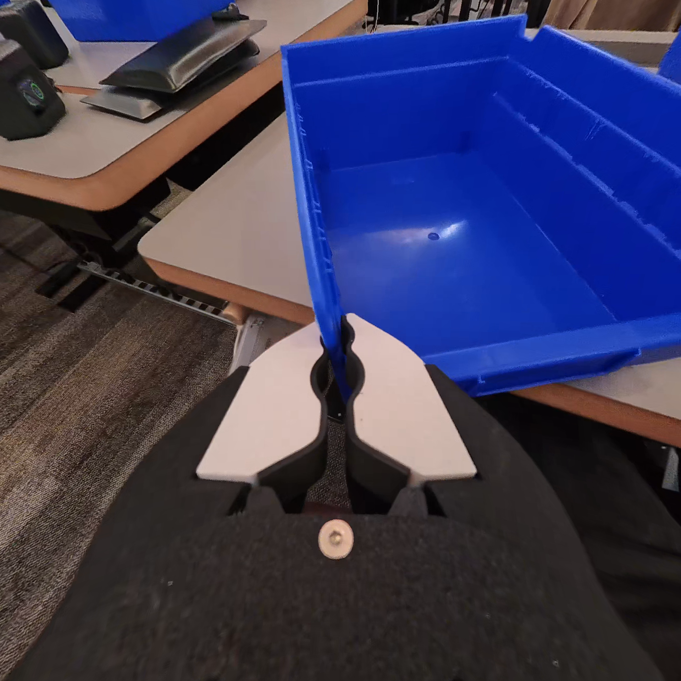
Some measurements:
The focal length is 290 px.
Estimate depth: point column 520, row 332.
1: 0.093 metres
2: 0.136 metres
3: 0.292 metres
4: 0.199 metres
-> 4
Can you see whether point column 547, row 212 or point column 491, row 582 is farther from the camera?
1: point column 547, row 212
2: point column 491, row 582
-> 1
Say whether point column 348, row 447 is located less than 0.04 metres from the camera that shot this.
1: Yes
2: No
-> 2
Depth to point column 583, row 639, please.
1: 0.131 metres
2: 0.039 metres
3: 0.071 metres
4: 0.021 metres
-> 2
